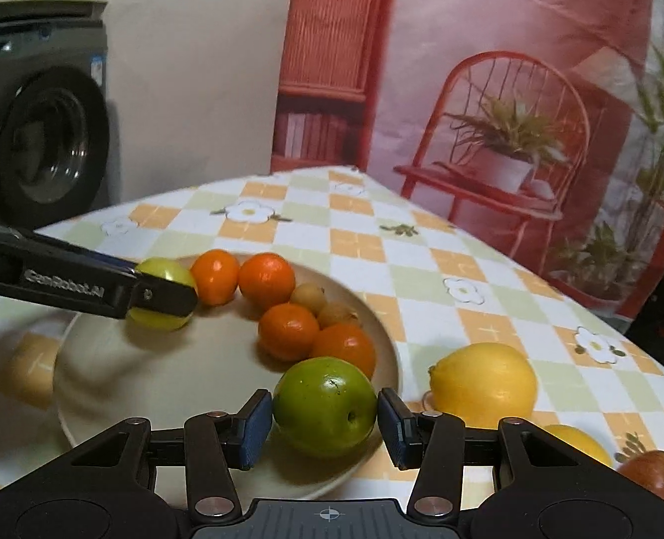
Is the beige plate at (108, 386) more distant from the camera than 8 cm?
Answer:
Yes
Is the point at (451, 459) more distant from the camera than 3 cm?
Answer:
Yes
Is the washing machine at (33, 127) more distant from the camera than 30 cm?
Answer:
Yes
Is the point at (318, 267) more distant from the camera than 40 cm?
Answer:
No
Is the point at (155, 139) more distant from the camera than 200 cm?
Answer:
No
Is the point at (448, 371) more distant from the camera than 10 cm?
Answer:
Yes
